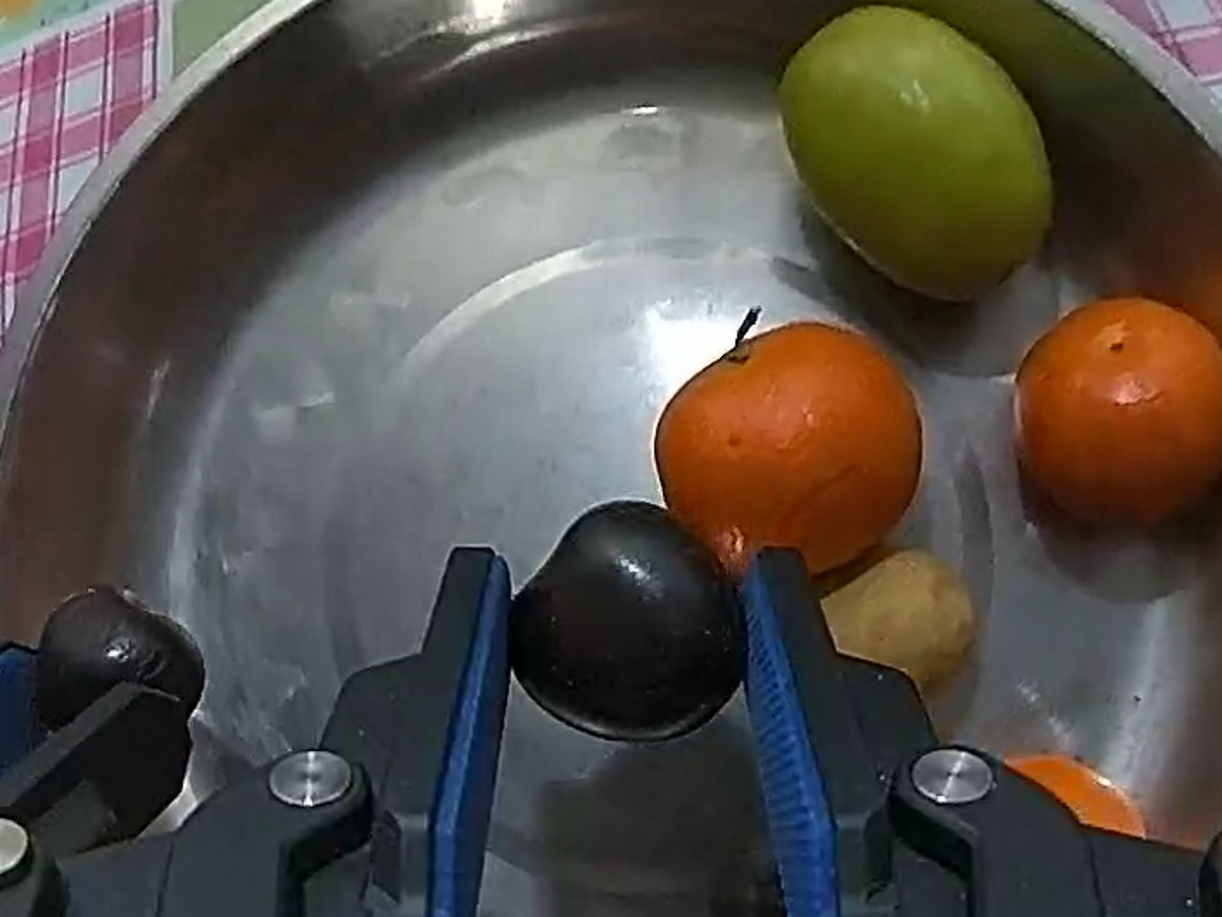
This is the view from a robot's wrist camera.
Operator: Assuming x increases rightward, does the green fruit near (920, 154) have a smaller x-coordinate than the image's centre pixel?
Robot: no
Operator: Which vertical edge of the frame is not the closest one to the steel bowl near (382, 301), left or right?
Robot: right
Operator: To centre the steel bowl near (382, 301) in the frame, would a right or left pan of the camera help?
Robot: left
